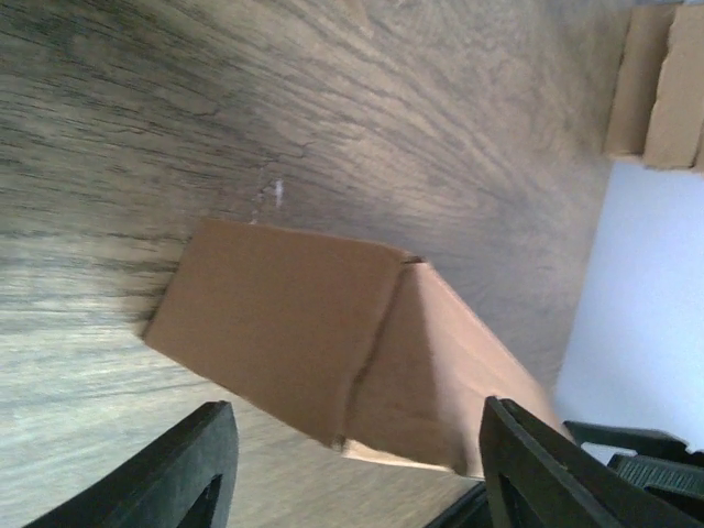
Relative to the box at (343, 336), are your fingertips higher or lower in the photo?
Lower.
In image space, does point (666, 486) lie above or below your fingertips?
Below.
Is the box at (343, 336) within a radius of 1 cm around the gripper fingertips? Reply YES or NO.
NO.
